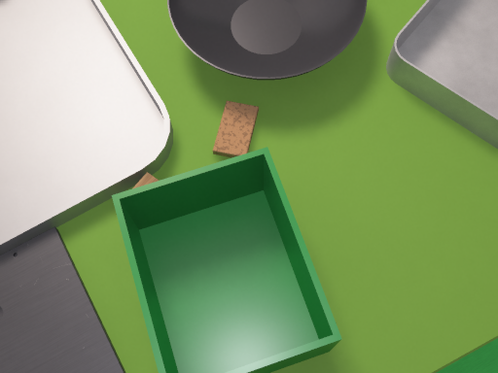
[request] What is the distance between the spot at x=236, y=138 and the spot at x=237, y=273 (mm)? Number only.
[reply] 144
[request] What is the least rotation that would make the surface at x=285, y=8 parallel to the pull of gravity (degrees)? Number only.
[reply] 90
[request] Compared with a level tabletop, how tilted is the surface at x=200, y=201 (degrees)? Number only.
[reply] 90
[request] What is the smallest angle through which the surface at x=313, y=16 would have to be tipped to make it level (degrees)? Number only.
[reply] 30
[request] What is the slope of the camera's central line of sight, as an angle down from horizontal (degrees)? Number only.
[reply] 68
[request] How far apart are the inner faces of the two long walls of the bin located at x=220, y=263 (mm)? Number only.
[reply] 132
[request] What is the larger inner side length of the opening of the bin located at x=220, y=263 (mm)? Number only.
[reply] 165
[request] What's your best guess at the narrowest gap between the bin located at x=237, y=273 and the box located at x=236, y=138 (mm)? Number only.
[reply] 34
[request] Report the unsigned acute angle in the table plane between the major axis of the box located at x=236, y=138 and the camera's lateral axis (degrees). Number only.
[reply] 77
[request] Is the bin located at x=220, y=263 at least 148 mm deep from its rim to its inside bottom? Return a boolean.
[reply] False
